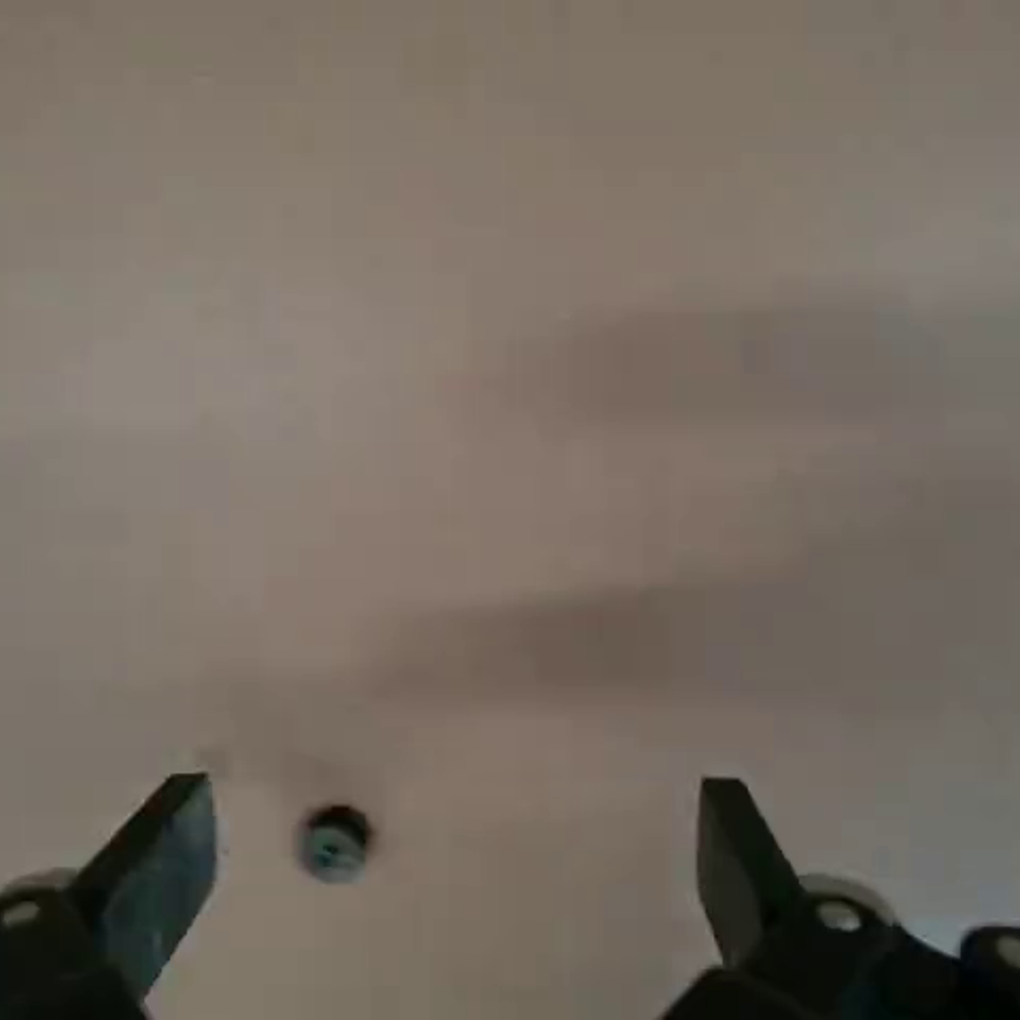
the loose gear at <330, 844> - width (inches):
0.9
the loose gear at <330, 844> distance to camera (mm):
257
